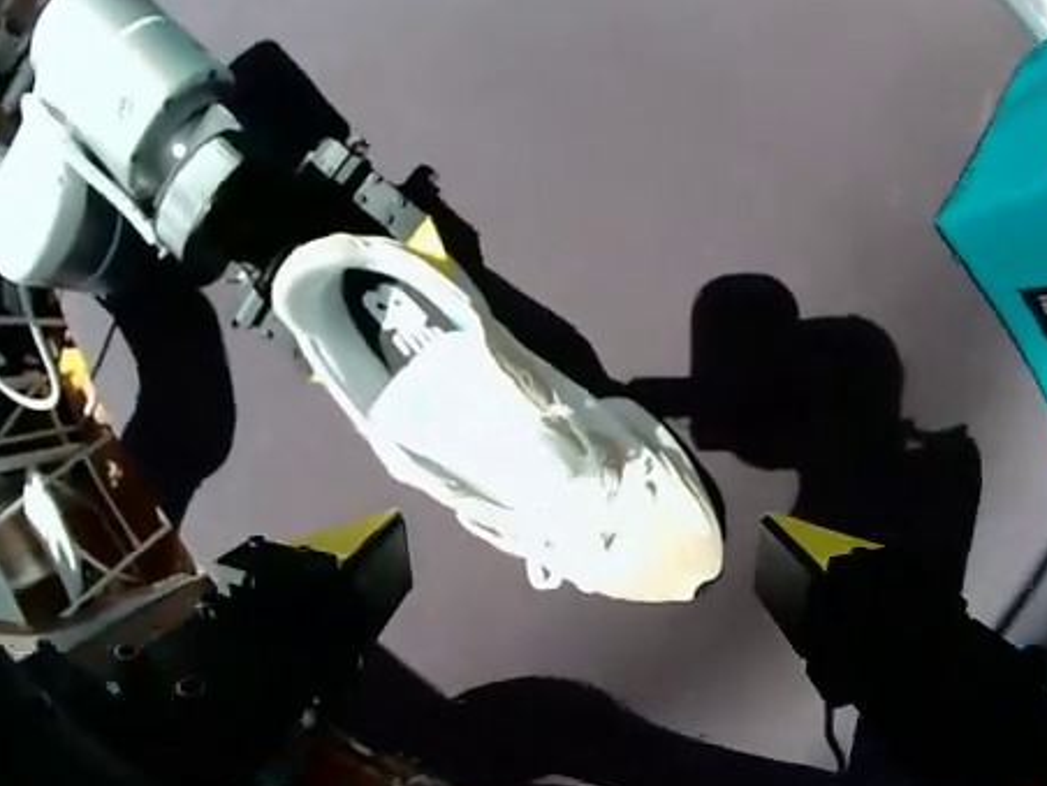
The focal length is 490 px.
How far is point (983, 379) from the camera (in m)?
0.294
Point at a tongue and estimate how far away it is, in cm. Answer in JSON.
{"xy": [450, 409], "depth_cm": 19.8}
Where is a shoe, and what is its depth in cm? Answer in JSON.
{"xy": [564, 478], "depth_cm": 20.8}
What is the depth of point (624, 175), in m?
0.303
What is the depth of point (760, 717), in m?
0.302
